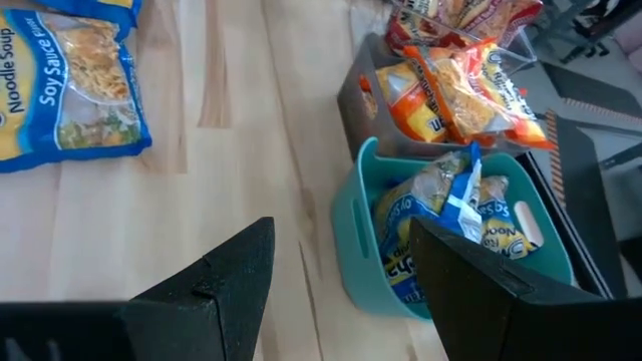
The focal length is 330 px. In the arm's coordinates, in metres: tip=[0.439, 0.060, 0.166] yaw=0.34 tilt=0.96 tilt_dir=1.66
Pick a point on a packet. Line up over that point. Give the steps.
Packet: at (72, 118)
Where the gripper would land: (259, 317)
Offset right in the image: about -0.150 m
Offset up in the image: about 0.113 m
Image right, in the arm's axes = (cos(yaw), sin(yaw)) = (cos(0.34), sin(0.34)) = (0.943, 0.333)
Image up, in the arm's axes = (-sin(yaw), cos(yaw)) = (-0.333, 0.943)
Move = offset right * image right + offset up * image up = -0.150 * (0.943, 0.333) + 0.113 * (-0.333, 0.943) = (-0.179, 0.057) m
Goal = tip + move = (0.439, 0.060) + (-0.179, 0.057) = (0.260, 0.117) m
Distance to move = sqrt((-0.179)^2 + 0.057^2) = 0.188 m
Lined up before the move (within 0.02 m)? 0.188 >= 0.02, so no
